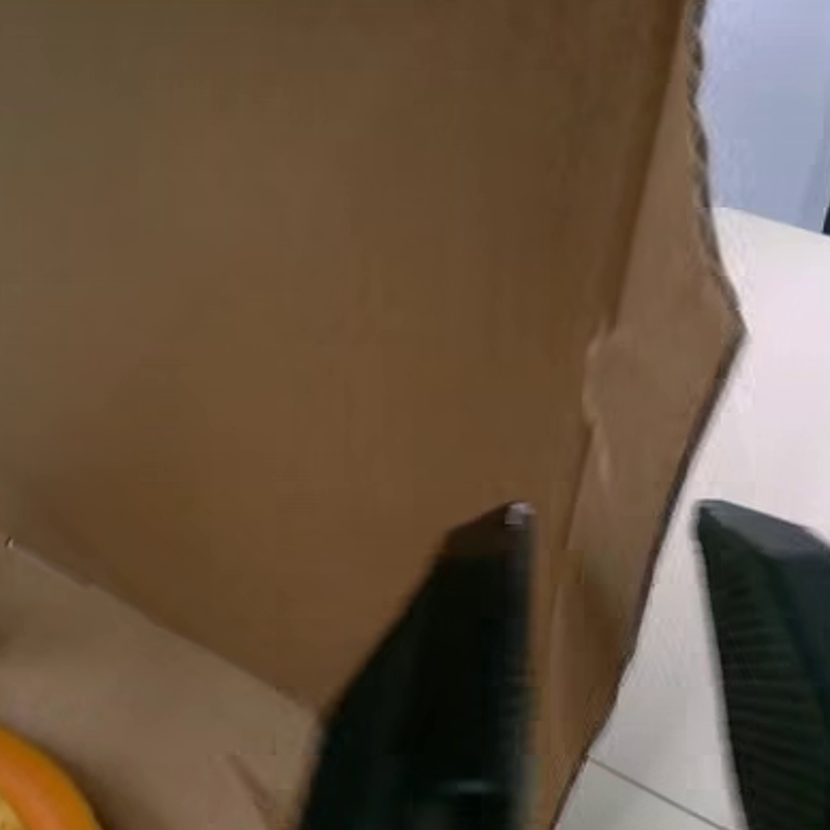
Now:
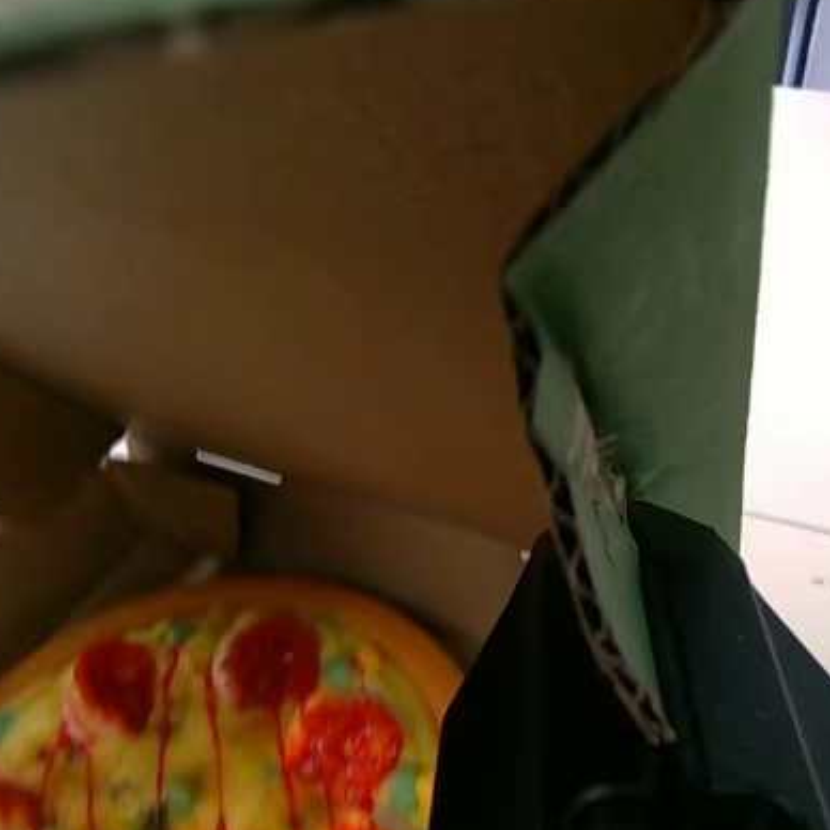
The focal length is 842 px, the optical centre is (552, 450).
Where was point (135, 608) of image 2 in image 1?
out of view
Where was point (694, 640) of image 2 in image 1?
on the gripper
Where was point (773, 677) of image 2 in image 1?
on the gripper
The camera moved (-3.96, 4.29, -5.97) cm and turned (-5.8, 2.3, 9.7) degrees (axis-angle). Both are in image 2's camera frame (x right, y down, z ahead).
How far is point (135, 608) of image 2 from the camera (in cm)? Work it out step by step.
Match in image 1: out of view, so can't triangulate
Depth by eye ≈ 25.9 cm
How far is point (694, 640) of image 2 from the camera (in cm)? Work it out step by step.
Match in image 1: it moves with the camera, so can't triangulate
Depth by eye ≈ 6.8 cm
